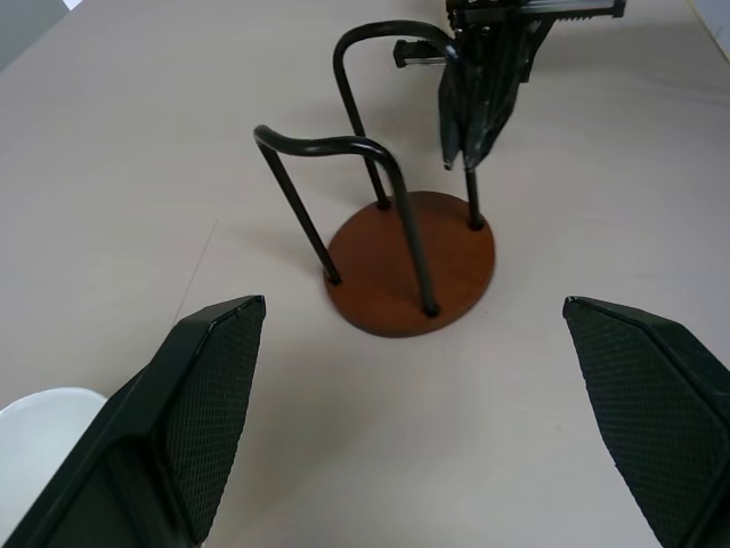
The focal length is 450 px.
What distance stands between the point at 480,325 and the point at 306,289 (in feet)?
0.371

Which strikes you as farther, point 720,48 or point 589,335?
point 720,48

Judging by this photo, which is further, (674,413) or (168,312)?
(168,312)

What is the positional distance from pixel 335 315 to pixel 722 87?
1.098 ft

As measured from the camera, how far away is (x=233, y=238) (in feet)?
1.090

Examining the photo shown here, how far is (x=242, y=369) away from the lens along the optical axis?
0.088m

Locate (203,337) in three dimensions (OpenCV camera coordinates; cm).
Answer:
(-2.6, 1.0, 7.2)

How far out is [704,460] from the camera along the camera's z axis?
6.1cm

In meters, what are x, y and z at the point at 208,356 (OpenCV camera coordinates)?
(-0.025, 0.013, 0.072)

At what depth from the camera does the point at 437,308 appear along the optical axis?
10.14 inches

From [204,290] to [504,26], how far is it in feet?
0.787

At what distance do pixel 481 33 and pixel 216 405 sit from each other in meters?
0.214

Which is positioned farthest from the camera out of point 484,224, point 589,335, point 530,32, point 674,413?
point 484,224

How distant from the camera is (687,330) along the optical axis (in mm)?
74

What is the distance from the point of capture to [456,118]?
8.42 inches

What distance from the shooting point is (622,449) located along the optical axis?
81 mm

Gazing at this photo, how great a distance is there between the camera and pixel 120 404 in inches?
2.47

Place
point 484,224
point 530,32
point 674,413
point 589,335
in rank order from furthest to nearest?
point 484,224
point 530,32
point 589,335
point 674,413

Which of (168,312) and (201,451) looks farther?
(168,312)

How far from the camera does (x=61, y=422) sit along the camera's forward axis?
0.195m

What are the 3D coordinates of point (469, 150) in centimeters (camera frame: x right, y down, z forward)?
(4.9, -5.9, 21.2)

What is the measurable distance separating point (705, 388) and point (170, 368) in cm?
7.7

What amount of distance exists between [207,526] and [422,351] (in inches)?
7.72
